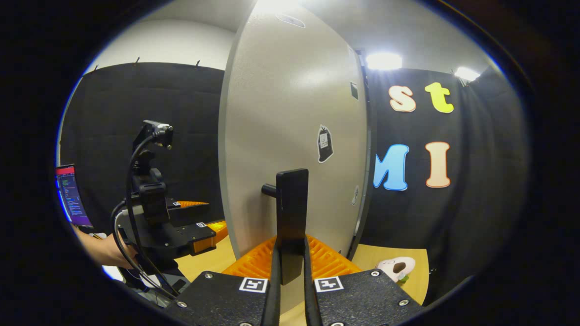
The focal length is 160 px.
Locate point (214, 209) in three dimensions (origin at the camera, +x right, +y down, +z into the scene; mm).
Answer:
(-475, 333, 876)

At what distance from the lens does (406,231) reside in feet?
2.156

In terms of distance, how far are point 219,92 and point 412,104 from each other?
4.088ft

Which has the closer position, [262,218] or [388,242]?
[262,218]

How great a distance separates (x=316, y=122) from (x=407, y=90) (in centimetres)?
108.0

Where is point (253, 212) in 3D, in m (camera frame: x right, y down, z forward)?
(-0.030, 0.046, 0.119)

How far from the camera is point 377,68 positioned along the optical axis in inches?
34.40

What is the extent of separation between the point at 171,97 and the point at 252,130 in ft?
3.139

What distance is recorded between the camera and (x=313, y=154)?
178 mm

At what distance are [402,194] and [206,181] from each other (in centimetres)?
114.6

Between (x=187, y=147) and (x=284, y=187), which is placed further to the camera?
(x=187, y=147)

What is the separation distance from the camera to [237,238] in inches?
4.17

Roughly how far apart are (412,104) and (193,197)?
4.983ft

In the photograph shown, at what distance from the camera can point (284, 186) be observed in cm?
10.6

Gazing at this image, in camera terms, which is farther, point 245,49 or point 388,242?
point 388,242

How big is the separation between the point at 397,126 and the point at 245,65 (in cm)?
96.4

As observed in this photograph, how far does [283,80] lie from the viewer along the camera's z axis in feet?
0.444

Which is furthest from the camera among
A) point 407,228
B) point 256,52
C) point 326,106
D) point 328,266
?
point 407,228

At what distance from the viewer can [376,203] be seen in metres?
0.776

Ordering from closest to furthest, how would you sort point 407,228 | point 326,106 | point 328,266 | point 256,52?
1. point 328,266
2. point 256,52
3. point 326,106
4. point 407,228

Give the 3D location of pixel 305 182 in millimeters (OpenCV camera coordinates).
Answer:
(12, 17, 120)

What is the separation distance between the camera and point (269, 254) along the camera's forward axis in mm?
101

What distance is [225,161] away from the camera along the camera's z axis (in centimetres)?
10.0
